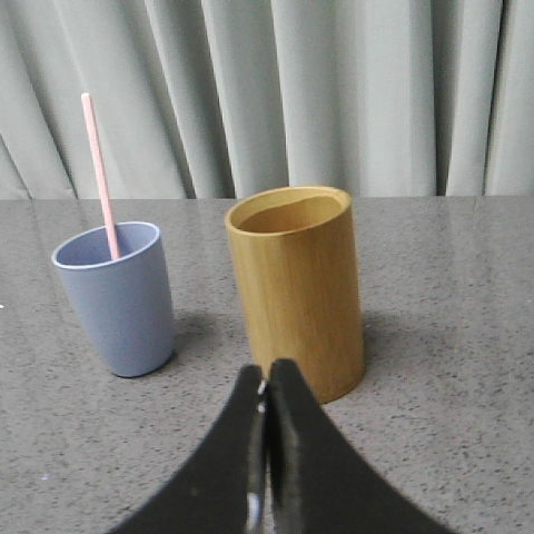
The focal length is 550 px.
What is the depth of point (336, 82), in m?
0.677
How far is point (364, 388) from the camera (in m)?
0.376
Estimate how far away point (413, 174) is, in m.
0.664
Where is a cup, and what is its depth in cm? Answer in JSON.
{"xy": [120, 297], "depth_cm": 38.2}
